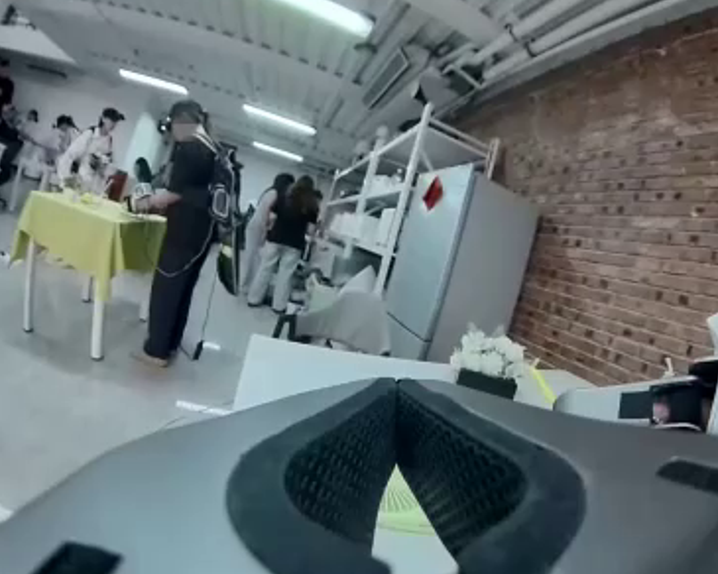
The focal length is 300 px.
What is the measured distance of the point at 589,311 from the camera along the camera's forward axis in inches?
45.01

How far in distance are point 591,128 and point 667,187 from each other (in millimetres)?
581

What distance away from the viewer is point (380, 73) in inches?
96.30

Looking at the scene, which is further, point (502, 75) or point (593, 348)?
point (502, 75)

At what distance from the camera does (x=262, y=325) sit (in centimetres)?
279.0

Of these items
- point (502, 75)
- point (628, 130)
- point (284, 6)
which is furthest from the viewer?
point (284, 6)

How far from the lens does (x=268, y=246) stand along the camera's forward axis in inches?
118.08

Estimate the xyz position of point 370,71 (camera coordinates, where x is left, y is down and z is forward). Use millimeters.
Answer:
(-84, -2416, 2817)

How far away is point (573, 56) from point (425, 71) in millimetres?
1215

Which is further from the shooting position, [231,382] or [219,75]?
[219,75]

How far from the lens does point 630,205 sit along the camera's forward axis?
0.975 metres

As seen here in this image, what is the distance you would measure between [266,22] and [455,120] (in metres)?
2.245

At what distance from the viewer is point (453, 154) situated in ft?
6.456

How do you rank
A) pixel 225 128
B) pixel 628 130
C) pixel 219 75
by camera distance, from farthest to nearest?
pixel 225 128, pixel 219 75, pixel 628 130

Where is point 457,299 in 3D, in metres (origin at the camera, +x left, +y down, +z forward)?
(-0.454, 0.067, 1.346)

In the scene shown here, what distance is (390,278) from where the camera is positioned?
1.763 m

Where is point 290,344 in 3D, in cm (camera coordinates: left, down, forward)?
(17.3, 14.7, 75.6)

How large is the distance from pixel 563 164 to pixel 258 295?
2914 mm

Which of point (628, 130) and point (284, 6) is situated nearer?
point (628, 130)

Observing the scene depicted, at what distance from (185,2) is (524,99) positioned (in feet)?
11.574

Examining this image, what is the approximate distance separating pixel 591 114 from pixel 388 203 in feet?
5.389

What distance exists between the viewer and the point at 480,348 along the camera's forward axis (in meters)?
0.697

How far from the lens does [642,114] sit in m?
0.885
